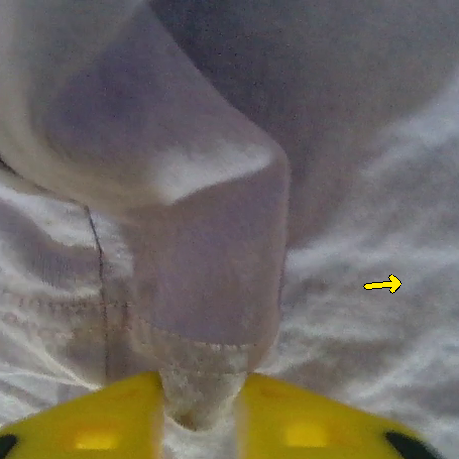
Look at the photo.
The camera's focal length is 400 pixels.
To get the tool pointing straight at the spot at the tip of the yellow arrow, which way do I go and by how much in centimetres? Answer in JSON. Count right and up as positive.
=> {"right_cm": 4.4, "up_cm": 2.7}
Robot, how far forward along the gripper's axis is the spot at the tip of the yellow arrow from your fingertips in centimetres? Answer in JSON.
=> {"value_cm": 0.6}
